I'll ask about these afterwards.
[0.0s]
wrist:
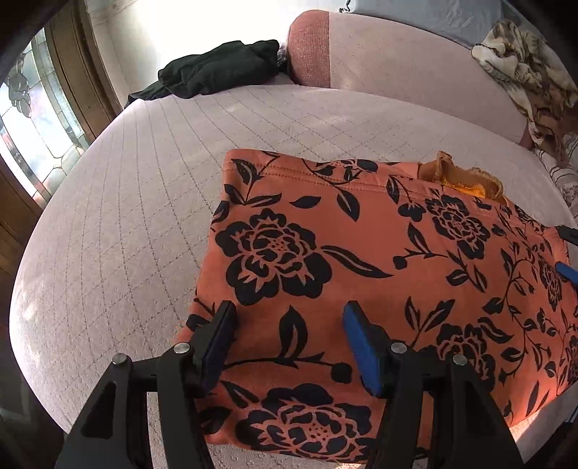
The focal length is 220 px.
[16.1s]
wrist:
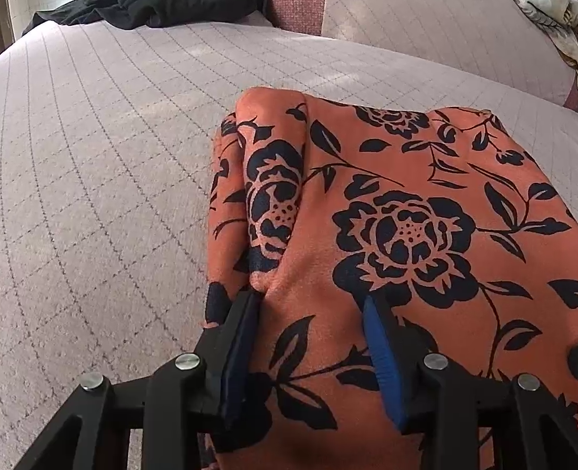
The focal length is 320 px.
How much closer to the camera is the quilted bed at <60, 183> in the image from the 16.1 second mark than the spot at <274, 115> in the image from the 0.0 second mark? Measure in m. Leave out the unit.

0.115

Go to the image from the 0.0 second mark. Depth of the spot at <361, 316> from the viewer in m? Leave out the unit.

0.100

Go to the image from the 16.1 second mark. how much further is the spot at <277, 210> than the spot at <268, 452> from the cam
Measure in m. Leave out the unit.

0.052

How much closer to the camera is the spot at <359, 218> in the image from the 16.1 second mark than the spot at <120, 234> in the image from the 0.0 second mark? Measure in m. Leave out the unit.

0.047

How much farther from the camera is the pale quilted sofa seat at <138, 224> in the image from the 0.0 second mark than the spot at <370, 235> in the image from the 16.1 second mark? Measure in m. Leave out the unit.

0.058

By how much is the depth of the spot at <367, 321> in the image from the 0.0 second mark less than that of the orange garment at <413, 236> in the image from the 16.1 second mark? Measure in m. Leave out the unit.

0.043

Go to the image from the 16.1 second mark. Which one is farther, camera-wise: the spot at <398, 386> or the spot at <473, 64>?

spot at <473, 64>

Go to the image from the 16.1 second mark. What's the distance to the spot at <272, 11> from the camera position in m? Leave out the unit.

0.467

